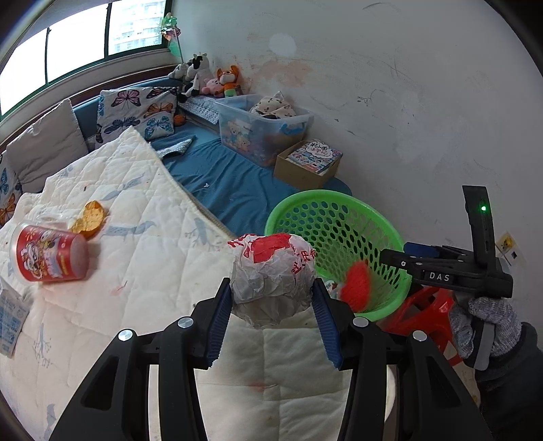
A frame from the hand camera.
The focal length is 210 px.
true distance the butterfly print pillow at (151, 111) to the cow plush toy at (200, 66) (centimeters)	45.9
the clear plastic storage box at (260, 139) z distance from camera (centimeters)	84.7
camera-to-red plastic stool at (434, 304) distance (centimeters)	52.1
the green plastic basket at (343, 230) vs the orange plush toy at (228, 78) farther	orange plush toy
